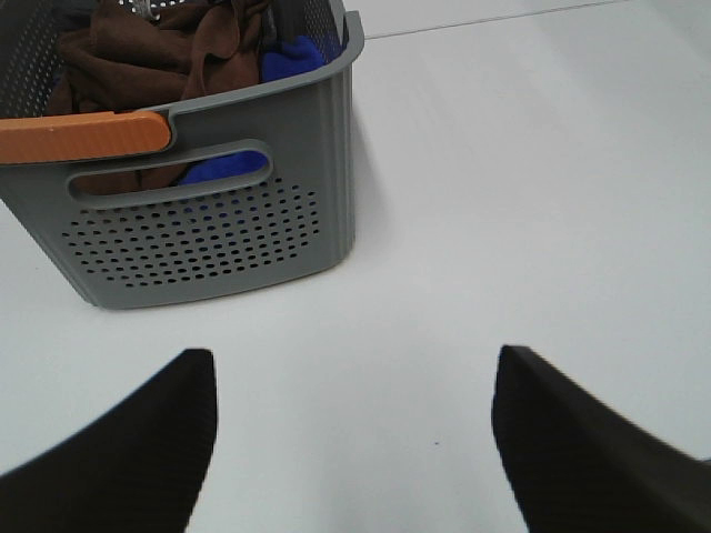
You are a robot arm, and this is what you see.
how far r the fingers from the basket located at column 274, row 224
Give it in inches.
11.0 inches
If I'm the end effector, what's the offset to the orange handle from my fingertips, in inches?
5.8 inches left, 0.8 inches up and 7.6 inches forward
